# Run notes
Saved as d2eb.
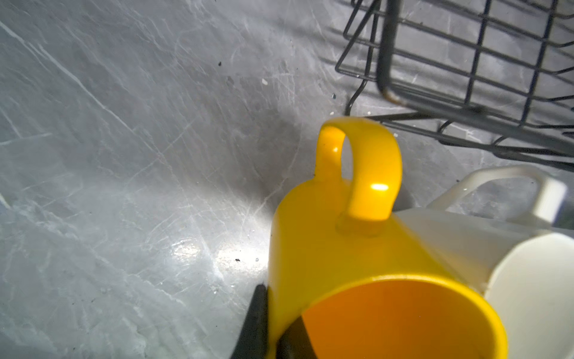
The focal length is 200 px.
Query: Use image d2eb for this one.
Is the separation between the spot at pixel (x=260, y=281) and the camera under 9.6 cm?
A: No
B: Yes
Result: A: No
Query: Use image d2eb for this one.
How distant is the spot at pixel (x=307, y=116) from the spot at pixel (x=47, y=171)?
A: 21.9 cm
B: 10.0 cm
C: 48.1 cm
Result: A: 21.9 cm
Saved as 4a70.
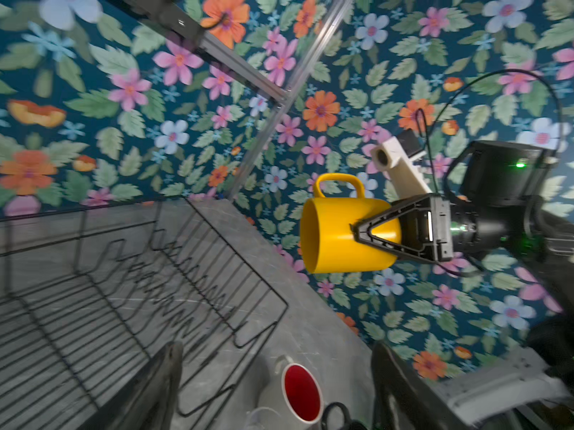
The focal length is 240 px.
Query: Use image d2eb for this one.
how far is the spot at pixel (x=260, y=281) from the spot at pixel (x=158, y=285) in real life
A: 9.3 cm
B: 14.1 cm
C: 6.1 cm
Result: A: 9.3 cm
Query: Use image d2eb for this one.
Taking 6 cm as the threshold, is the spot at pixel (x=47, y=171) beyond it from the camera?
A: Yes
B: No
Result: A: Yes
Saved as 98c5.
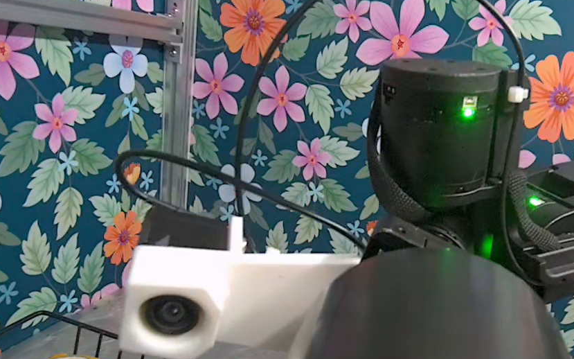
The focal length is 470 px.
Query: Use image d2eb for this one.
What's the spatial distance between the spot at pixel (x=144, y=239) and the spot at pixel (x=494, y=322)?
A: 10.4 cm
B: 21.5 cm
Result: B: 21.5 cm
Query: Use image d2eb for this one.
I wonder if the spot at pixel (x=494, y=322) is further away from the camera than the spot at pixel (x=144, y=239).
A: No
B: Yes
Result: A: No
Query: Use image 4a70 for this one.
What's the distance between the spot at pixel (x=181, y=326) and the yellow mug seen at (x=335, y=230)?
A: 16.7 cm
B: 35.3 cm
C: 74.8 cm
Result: B: 35.3 cm
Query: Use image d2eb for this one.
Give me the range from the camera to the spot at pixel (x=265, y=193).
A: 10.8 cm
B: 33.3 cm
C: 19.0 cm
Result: C: 19.0 cm
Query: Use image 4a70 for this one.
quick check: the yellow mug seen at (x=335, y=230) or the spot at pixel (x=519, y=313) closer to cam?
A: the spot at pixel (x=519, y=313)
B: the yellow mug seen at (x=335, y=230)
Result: B: the yellow mug seen at (x=335, y=230)
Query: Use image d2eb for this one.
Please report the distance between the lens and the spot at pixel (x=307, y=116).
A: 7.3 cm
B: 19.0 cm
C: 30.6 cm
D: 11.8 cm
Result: B: 19.0 cm
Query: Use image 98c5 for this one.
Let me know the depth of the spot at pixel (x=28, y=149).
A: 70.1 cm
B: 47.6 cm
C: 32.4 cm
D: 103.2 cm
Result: A: 70.1 cm
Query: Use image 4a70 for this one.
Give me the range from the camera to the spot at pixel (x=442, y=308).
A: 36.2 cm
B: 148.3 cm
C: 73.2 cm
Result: C: 73.2 cm
